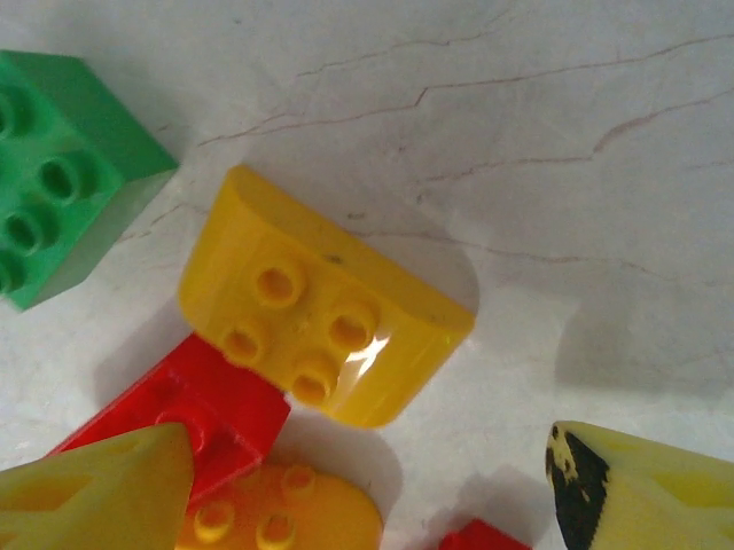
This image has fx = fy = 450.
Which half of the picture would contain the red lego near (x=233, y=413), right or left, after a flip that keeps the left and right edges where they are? left
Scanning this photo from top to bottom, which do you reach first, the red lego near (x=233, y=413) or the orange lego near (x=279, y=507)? the red lego
